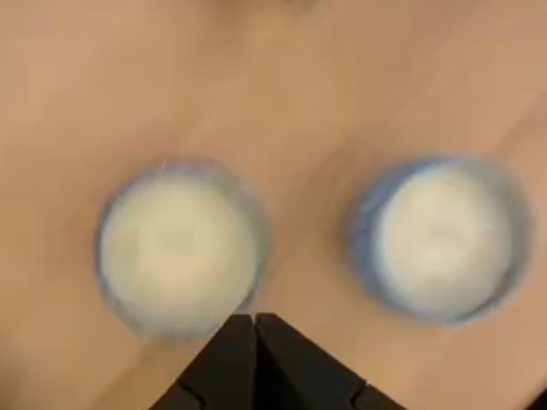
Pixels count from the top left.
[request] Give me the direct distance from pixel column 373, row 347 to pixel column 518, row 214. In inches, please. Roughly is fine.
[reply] Somewhere around 3 in.
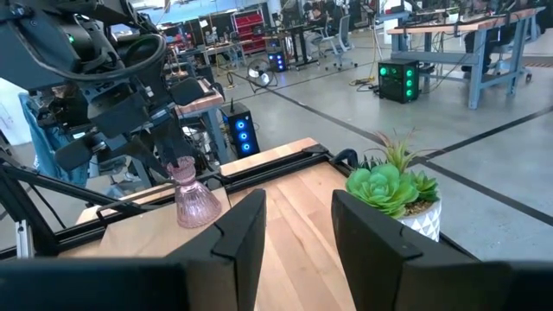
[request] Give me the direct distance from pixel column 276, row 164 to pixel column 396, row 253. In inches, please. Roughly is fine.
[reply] Somewhere around 29 in.
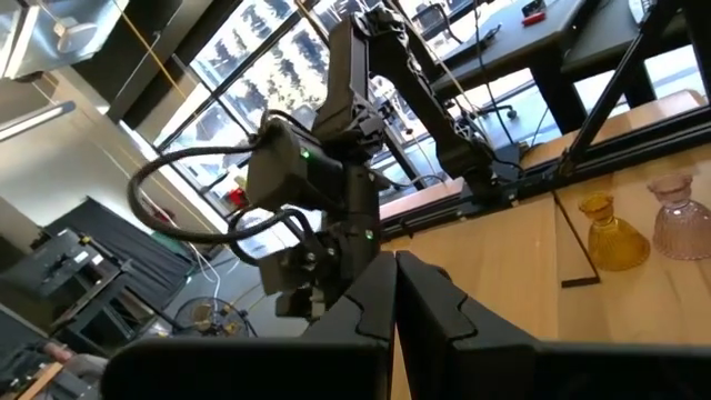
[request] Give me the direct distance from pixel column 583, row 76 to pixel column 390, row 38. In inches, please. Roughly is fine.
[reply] Somewhere around 23 in.
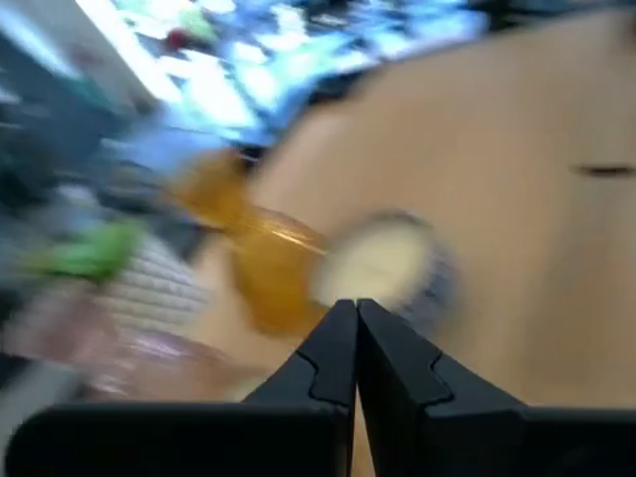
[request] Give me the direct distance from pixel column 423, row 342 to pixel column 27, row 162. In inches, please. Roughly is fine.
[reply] Somewhere around 149 in.
